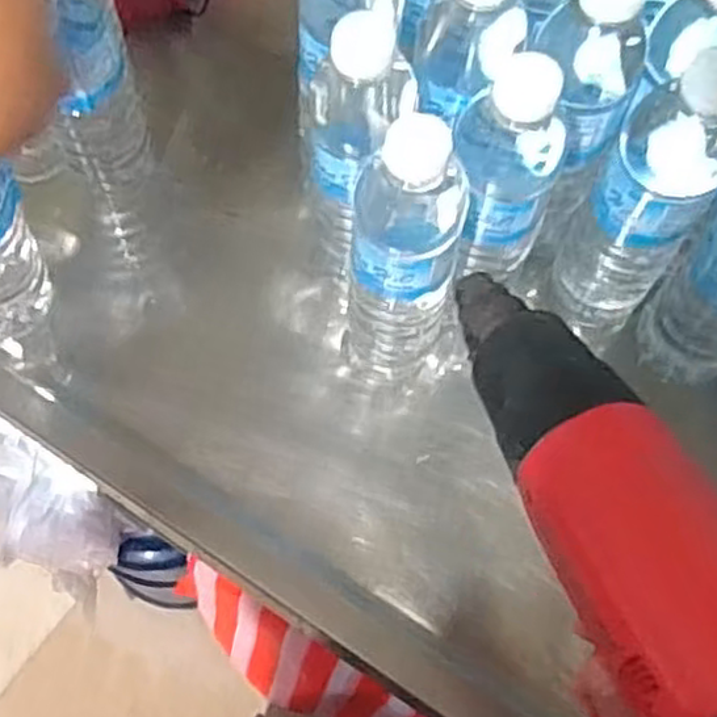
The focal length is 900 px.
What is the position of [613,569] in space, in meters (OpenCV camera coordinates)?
(0.098, 0.083, 0.349)

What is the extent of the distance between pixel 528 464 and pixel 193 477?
0.25 metres

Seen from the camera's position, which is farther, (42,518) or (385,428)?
(42,518)

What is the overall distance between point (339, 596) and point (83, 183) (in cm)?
34.6

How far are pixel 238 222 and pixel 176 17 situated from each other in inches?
7.01

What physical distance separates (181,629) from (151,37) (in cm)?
93.9

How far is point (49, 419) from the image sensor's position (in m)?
0.59

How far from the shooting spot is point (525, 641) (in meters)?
0.55

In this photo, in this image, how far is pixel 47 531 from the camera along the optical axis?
0.89 m

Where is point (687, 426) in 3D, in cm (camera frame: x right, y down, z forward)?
(20.9, 4.7, 59.9)

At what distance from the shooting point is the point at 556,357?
421mm

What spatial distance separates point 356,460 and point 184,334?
14.9cm

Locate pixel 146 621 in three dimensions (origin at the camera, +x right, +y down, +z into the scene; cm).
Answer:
(-33.4, 41.5, 134.2)

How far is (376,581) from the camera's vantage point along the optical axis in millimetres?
547

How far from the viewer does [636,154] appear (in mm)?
521

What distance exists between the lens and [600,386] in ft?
1.35

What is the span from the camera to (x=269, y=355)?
614 millimetres

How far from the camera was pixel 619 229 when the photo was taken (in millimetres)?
541

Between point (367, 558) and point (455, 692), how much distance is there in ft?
0.32
